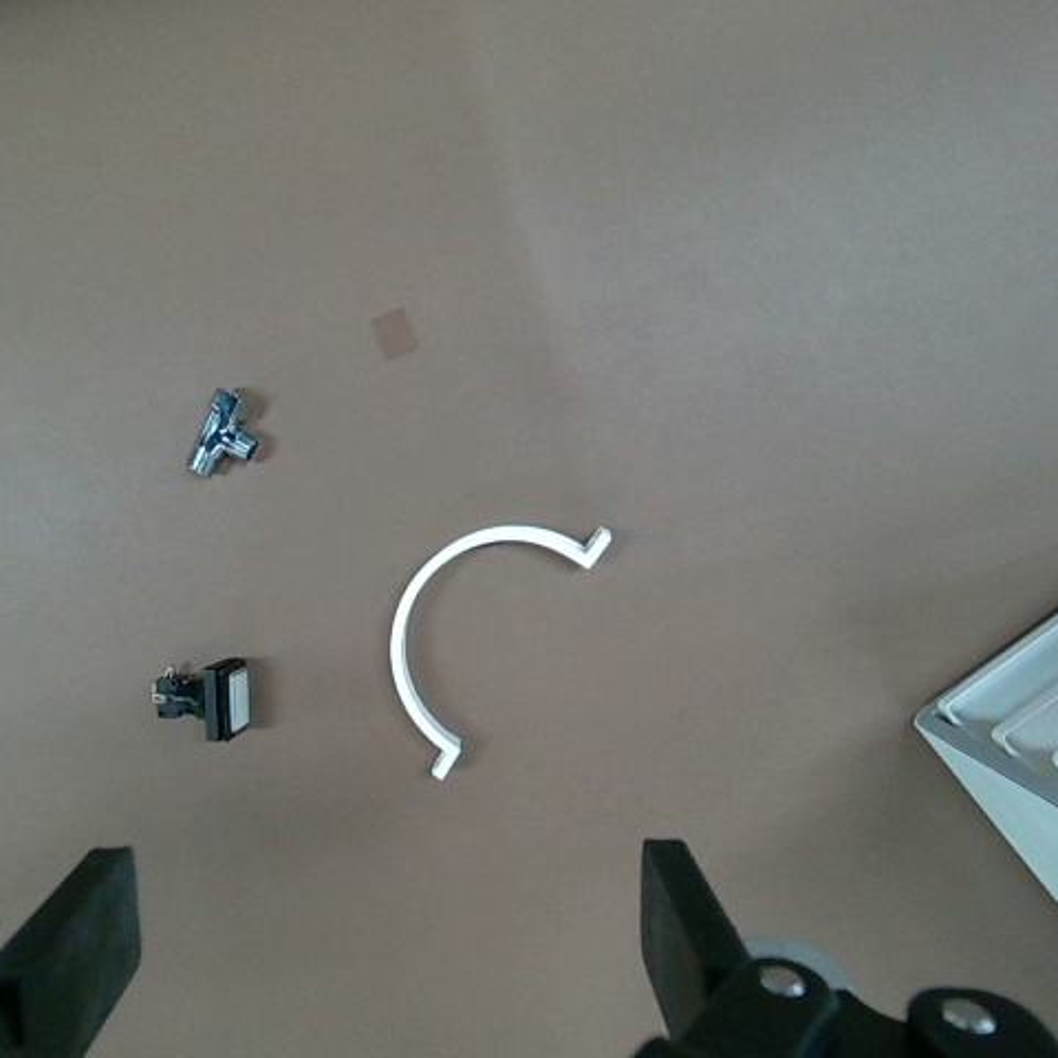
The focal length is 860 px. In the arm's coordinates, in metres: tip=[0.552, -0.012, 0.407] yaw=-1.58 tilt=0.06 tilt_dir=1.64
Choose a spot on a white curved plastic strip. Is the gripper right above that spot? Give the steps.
White curved plastic strip: at (508, 534)
Spot straight below the gripper: (470, 573)
Offset right in the picture ≈ 0.025 m
Offset up in the picture ≈ 0.026 m
Picture right, in the arm's axes = (cos(yaw), sin(yaw)) = (cos(-1.58), sin(-1.58)) = (-0.009, -1.000)
Picture up, in the arm's axes = (-sin(yaw), cos(yaw)) = (1.000, -0.009)
Move = offset right × picture right + offset up × picture up = 0.025 × (-0.009, -1.000) + 0.026 × (1.000, -0.009) = (0.026, -0.025) m
Target = tip + move = (0.552, -0.012) + (0.026, -0.025) = (0.578, -0.037) m
Length of the move = √(0.026² + (-0.025)²) = 0.036 m
Lined up (within 0.02 m)? 0.036 ≥ 0.02, so no
